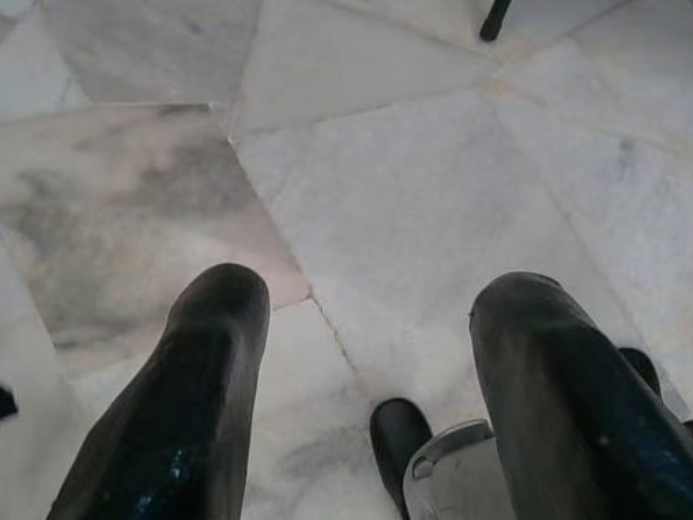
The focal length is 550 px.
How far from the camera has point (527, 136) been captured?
67.6 centimetres

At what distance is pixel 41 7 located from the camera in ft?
2.291

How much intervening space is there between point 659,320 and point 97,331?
65.0cm

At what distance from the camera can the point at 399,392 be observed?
61.1 centimetres

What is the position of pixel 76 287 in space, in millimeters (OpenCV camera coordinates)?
(-319, 33, 628)

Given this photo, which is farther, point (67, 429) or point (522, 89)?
point (522, 89)

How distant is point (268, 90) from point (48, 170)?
0.288 metres

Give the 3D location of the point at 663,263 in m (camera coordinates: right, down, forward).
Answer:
(0.370, 0.005, 0.650)

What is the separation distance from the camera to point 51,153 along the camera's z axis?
0.659 metres

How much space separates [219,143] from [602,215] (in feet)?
1.533

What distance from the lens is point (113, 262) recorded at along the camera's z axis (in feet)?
2.084

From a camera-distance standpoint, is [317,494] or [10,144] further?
[10,144]

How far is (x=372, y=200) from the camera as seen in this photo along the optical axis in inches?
25.83

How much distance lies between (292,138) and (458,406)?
0.371 meters

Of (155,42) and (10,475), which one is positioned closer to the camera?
(10,475)

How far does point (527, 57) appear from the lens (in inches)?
27.48

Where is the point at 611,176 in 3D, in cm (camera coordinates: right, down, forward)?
(31.7, -10.0, 66.8)

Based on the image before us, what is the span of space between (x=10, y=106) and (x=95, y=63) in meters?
0.120

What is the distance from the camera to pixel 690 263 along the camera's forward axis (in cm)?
65.1

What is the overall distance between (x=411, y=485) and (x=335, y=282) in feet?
1.014

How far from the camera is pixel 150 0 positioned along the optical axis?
0.703m
